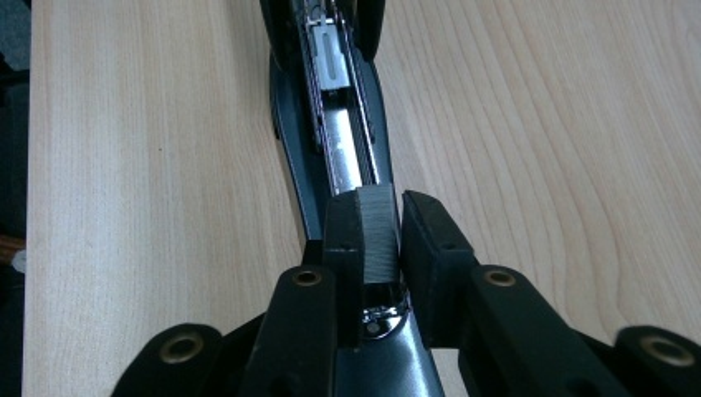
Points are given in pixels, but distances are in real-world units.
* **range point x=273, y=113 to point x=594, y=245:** 16.2cm.
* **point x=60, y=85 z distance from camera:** 17.3cm.
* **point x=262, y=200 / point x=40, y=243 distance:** 9.5cm.
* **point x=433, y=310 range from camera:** 7.8cm.
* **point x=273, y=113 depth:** 16.4cm.
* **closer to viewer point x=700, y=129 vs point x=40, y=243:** Point x=40, y=243.
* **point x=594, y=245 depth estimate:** 16.8cm.
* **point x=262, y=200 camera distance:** 16.4cm.
